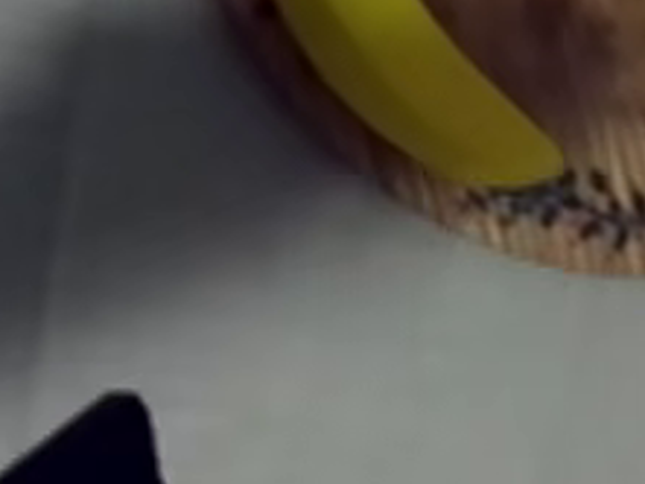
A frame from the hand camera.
<question>Quick one: the spot at (375, 112) or the spot at (299, 360), which is farther out from the camera?</question>
<answer>Probably the spot at (299, 360).</answer>
<question>At what distance from the camera does the spot at (264, 153) appear (cm)? A rough figure will do.</question>
<answer>Close to 32 centimeters.</answer>
<question>Guess how far the spot at (526, 409) is from the lens. I need it in cm. A rough figure will do.</question>
<answer>Depth: 35 centimeters.</answer>
<question>How far does the camera sit from the spot at (10, 351) (cm)? A rough figure will do.</question>
<answer>That's 32 centimeters.</answer>
<question>Can you tell how far the spot at (550, 336) is from the camera (cm)? A rough figure will do.</question>
<answer>The depth is 34 centimeters.</answer>
<question>Work out how far the spot at (558, 39) is from the camera's viewpoint. I need it in cm. A rough figure will do.</question>
<answer>32 centimeters.</answer>
